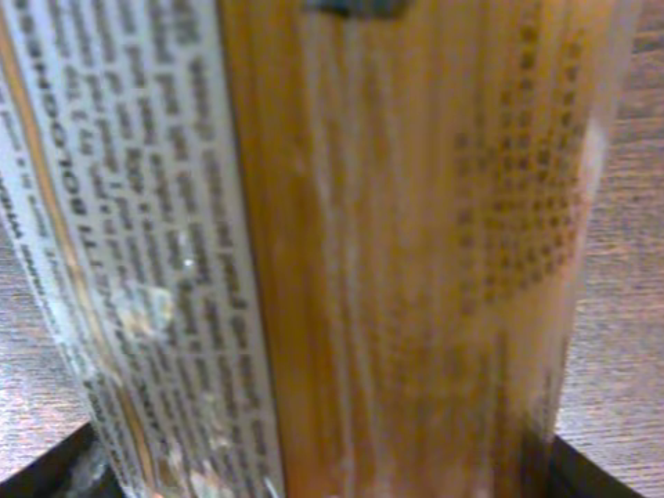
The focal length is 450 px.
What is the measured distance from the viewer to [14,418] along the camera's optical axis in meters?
0.094

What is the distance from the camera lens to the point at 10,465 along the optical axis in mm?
99

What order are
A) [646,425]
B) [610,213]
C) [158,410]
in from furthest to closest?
[646,425]
[610,213]
[158,410]

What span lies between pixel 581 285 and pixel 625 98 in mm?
35

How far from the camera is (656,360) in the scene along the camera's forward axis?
0.102 meters

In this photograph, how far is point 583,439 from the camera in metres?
0.111

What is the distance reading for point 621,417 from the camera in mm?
109

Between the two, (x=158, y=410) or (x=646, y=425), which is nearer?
(x=158, y=410)

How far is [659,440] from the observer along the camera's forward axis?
0.114m

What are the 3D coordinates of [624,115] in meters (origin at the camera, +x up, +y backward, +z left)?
(0.023, -0.077, -0.050)

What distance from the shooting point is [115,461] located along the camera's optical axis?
6.3cm

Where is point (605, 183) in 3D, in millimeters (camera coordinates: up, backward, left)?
(12, -82, -49)

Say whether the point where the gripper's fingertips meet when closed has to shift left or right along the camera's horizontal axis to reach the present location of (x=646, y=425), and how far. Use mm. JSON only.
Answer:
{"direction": "right", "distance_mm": 80}

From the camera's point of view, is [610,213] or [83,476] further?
[610,213]

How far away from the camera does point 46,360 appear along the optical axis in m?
0.088

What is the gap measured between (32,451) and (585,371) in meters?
0.125

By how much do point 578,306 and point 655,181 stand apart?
27 millimetres

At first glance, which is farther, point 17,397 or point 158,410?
point 17,397

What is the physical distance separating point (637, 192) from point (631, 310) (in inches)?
1.05

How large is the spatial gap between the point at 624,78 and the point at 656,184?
0.072 ft

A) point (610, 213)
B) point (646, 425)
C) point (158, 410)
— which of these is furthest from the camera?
point (646, 425)

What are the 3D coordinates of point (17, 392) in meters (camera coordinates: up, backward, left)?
(-0.030, -0.091, 0.066)

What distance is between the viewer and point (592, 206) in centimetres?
8.3

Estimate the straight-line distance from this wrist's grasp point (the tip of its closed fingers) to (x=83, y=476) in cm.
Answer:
4.7

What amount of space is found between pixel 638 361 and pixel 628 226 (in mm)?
35

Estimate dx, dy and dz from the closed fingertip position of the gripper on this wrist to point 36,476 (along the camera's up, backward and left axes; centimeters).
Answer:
(0.4, 3.7, 3.6)
